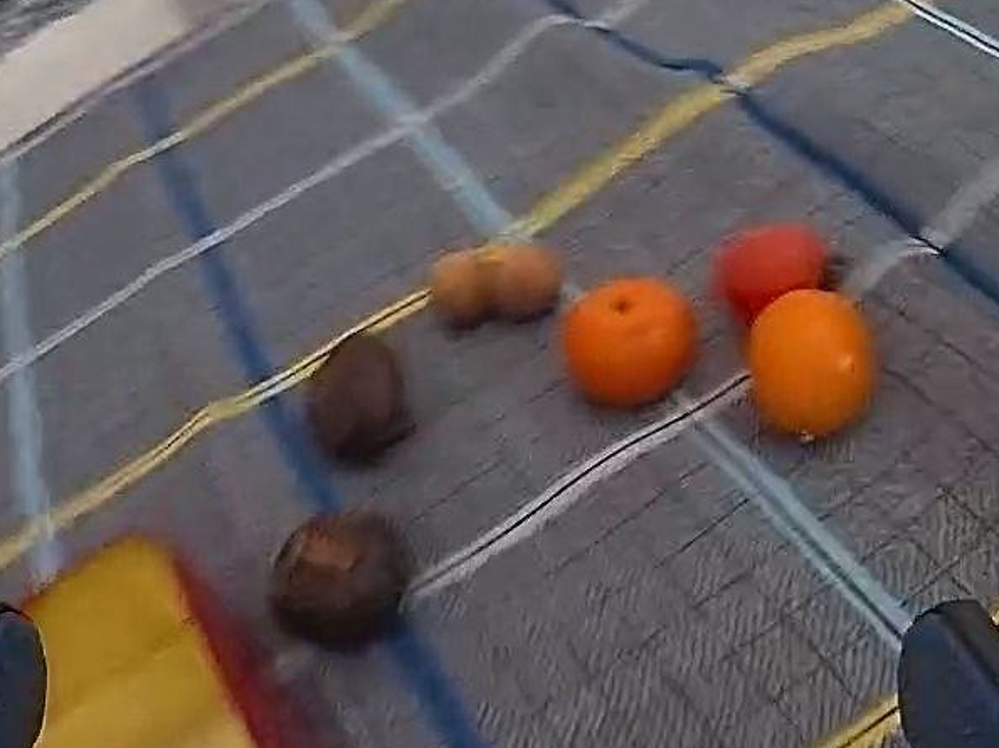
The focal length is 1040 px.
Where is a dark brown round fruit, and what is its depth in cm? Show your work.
Position in the image: (342, 577)
Edge pixels: (271, 579), (409, 579)
Apparent size = 409 − 271 = 138 px
Real size ≈ 3.8 cm
Distance = focal length × real size ÷ apparent size = 1040 × 3.8 ÷ 138 = 28.6 cm
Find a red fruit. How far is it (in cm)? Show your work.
Position in the image: (762, 266)
Edge pixels: (718, 294), (820, 239)
Apparent size = √((820 − 718)² + (294 − 239)²) = 116 px
Real size ≈ 3.5 cm
Distance = focal length × real size ÷ apparent size = 1040 × 3.5 ÷ 116 = 31.4 cm
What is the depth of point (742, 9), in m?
0.435
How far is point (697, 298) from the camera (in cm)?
33.1
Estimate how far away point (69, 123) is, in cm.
60.2
